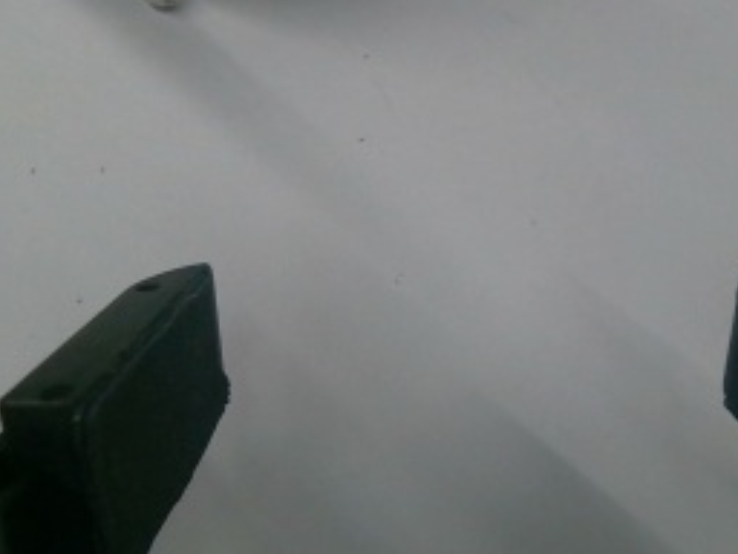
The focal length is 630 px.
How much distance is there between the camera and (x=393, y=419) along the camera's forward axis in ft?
0.40

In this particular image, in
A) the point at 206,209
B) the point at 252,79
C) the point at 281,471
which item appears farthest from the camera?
the point at 252,79

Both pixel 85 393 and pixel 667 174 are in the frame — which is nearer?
pixel 85 393

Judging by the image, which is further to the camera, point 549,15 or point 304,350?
point 549,15

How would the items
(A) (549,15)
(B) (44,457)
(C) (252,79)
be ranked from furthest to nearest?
(A) (549,15) > (C) (252,79) > (B) (44,457)

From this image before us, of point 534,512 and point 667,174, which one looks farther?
point 667,174

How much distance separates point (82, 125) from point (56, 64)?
0.02m

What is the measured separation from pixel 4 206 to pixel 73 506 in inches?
3.62

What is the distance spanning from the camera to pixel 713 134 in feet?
0.59

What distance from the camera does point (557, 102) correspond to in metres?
0.18

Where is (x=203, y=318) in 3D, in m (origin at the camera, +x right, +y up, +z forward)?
(-0.023, -0.006, 0.090)

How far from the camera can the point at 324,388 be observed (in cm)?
12.2

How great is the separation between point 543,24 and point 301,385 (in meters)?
0.14

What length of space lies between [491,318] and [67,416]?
9.1 centimetres

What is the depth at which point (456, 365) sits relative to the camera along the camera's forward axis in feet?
0.42

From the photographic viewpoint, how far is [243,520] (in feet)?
0.35

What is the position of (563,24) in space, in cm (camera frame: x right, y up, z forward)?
(6.4, 8.3, 19.8)

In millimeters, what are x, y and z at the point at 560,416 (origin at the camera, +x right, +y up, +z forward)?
(39, -28, 125)

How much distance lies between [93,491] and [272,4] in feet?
0.51

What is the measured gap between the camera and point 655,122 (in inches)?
7.04

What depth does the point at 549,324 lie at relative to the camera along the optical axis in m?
0.14

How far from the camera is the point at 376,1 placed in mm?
191

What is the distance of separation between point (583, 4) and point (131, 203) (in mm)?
162
